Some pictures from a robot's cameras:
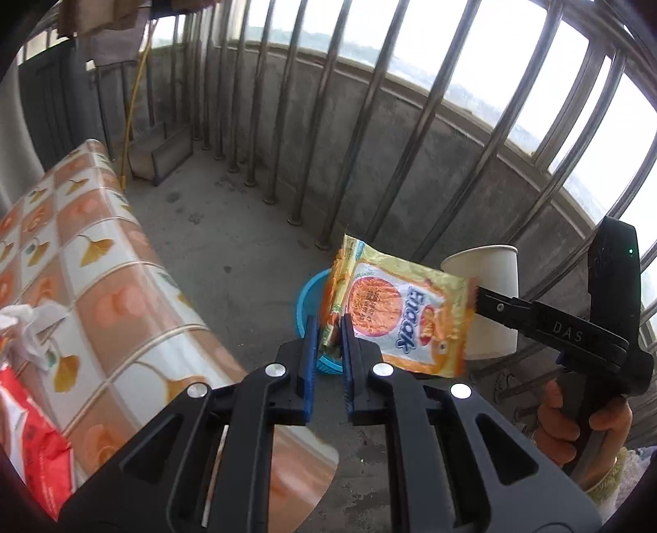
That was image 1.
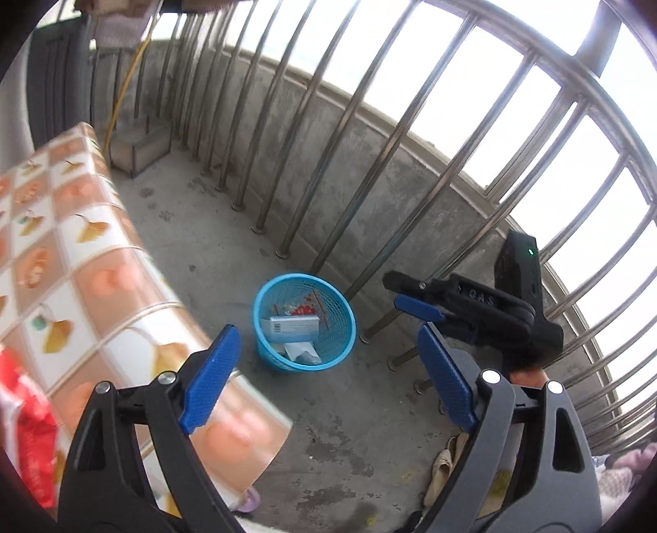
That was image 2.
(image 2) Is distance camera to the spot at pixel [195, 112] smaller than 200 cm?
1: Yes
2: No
1
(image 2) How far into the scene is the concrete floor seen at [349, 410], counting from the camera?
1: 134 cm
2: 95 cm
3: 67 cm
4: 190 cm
3
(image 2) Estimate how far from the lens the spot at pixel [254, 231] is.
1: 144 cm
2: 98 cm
2
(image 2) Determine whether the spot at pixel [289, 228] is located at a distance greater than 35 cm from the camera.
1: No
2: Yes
2
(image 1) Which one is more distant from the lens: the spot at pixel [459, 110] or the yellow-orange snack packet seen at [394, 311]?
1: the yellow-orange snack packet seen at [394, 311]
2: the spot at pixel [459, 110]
2
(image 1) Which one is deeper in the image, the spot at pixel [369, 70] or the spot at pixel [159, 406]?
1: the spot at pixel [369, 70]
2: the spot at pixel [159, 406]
1
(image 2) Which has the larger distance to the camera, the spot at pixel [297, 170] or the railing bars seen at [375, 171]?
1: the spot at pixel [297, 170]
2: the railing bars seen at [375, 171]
1
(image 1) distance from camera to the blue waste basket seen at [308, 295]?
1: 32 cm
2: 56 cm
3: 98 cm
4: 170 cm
2
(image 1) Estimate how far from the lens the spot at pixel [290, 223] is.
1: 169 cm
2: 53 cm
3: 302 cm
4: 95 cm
4
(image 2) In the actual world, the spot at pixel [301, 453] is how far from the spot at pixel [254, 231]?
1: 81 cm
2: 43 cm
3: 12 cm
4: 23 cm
1
